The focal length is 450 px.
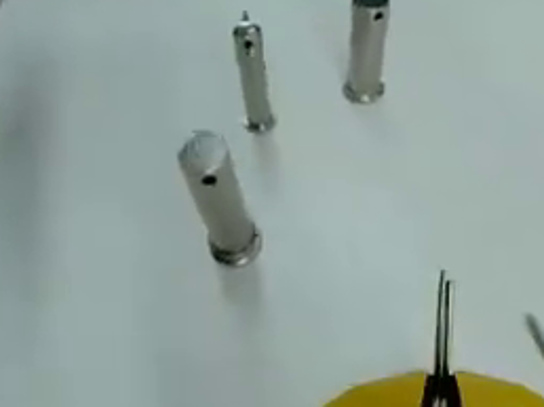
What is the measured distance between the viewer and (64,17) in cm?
35.9

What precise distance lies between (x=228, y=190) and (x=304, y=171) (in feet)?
0.240

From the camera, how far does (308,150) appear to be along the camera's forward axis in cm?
24.0

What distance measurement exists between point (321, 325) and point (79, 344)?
11.8cm

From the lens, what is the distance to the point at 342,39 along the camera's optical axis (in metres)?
0.293

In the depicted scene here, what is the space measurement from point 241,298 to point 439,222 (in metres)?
0.102

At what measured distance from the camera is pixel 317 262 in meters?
0.204

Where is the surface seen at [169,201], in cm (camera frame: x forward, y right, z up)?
(23.2, -5.5, 0.1)

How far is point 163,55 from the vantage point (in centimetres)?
30.3

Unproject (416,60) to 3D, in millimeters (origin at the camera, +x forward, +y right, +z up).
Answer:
(274, 93, 96)

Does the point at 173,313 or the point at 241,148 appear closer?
the point at 173,313

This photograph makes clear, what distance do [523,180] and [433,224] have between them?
0.203 ft

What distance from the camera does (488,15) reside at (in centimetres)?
30.1

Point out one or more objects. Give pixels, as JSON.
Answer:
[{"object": "held cotter pin", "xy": [443, 330]}]

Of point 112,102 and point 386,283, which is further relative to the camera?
point 112,102

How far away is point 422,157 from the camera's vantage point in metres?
0.229

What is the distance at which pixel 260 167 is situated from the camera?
0.238 metres

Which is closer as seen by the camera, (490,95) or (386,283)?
(386,283)
